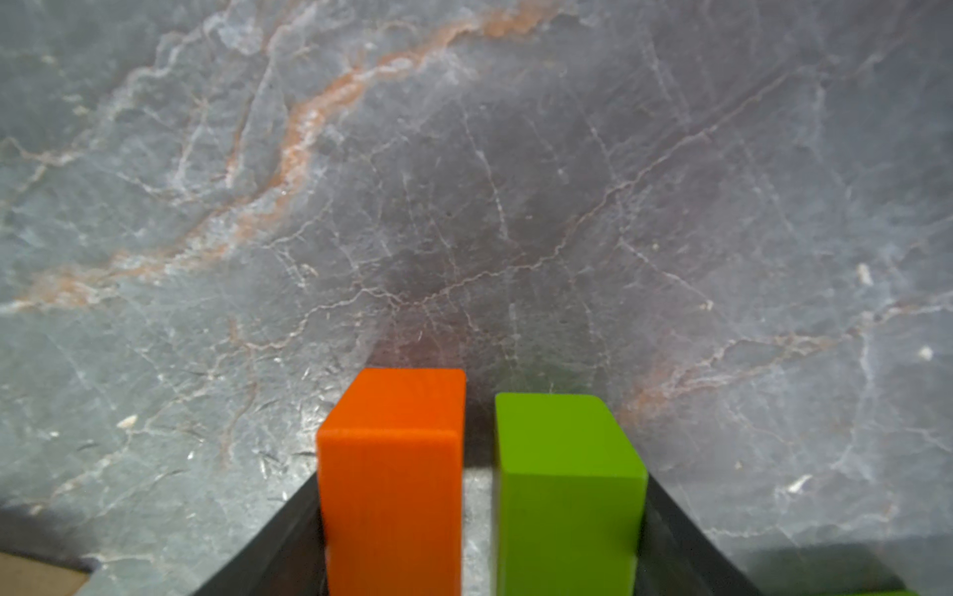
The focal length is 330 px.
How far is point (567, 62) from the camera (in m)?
0.082
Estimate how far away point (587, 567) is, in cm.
6.9
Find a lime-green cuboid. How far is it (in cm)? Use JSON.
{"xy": [574, 475], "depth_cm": 6.5}
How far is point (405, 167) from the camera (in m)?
0.087
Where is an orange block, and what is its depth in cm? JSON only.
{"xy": [392, 429], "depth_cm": 6.6}
